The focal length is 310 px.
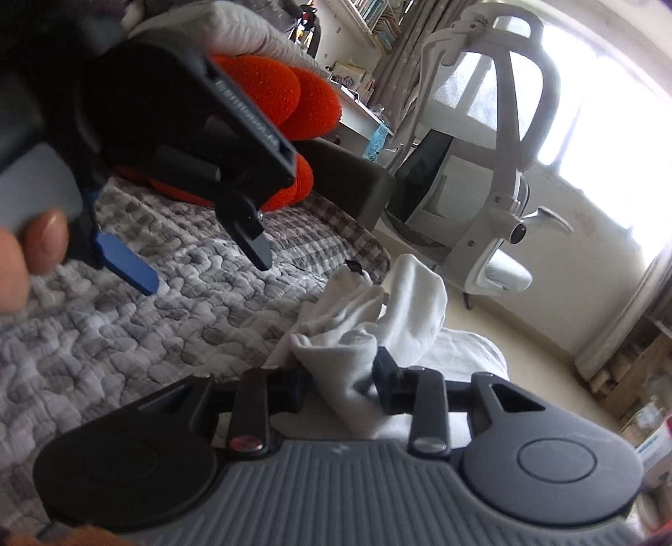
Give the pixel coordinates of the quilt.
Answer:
(105, 336)

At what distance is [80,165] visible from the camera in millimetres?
76

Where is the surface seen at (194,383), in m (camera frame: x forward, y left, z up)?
(0.080, 0.041, -0.030)

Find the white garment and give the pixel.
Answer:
(378, 318)

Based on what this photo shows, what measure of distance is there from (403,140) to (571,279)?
5.577 ft

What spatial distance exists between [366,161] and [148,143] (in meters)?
0.571

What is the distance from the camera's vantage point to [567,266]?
1729 millimetres

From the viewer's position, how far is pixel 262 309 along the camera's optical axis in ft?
0.756

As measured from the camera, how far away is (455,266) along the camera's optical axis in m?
0.667

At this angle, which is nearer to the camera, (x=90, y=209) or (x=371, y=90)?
(x=90, y=209)

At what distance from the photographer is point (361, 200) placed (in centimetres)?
60.3

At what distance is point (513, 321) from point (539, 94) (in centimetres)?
178.0

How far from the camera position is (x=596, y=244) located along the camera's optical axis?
1.615 metres

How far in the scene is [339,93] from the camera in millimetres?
1047

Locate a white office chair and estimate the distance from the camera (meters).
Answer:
[496, 177], 0.629 meters

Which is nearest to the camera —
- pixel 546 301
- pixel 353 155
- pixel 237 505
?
pixel 237 505

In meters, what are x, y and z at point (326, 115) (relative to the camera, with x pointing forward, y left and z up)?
(0.455, 0.019, 0.264)

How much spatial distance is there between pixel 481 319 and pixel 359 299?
1.879 metres

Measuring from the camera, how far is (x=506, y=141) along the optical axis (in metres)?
0.585

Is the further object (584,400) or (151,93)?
(584,400)
